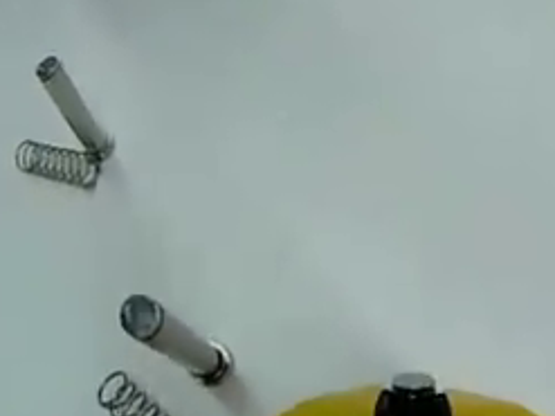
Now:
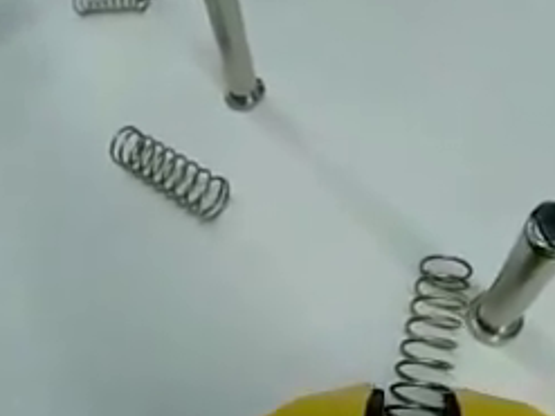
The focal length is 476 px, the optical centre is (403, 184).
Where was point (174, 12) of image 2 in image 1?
[128, 180]
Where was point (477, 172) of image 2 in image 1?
out of view
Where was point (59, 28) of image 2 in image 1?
[9, 179]
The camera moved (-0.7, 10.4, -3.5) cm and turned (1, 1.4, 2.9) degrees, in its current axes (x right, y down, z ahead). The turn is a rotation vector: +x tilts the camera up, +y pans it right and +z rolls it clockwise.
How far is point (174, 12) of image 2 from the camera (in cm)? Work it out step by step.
Match in image 1: (128, 180)
Lens distortion: too large to triangulate
Depth ≈ 22.0 cm
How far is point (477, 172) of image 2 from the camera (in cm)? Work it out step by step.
Match in image 1: out of view, so can't triangulate
Depth ≈ 16.9 cm
